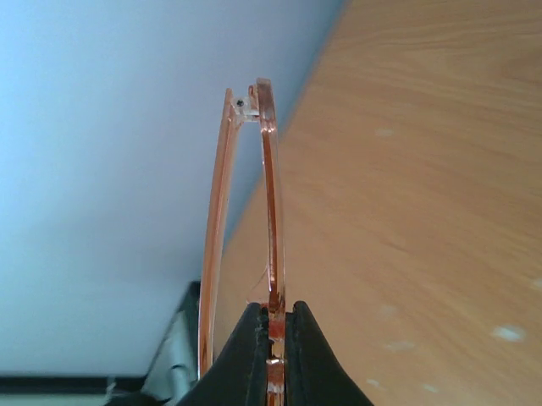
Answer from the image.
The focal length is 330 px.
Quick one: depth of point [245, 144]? 602 mm
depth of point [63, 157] 526 mm
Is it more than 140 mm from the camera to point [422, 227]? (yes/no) yes
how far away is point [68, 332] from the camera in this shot 662 mm
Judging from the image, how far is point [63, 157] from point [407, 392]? 560 mm
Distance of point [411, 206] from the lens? 299 mm
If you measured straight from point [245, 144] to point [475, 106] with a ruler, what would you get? 396 mm
